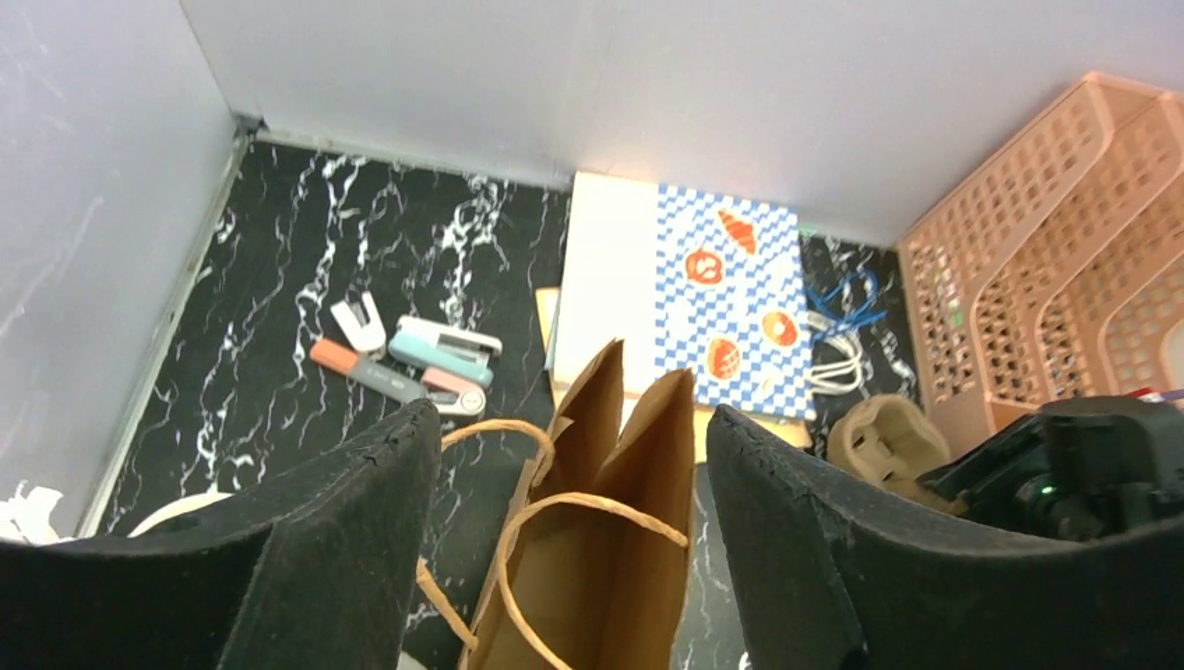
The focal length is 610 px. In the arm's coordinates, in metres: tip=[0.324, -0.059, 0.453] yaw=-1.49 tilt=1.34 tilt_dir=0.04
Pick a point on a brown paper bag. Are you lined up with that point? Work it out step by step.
Brown paper bag: pixel (585, 582)
Spot straight below the gripper: (480, 575)
Gap right in the picture ≈ 0.088 m
Gap up in the picture ≈ -0.007 m
Picture right, in the arm's axes = (cos(yaw), sin(yaw)) = (cos(-1.49), sin(-1.49)) = (0.081, -0.997)
Picture up, in the arm's axes = (-sin(yaw), cos(yaw)) = (0.997, 0.081)
Move = gap right × picture right + gap up × picture up = 0.088 × (0.081, -0.997) + (-0.007) × (0.997, 0.081) = (0.000, -0.088) m
Goal = tip + move = (0.324, -0.059) + (0.000, -0.088) = (0.324, -0.147) m
Distance to move = √(0.000² + (-0.088)²) = 0.088 m
Lined up (within 0.02 m)? 0.088 ≥ 0.02, so no
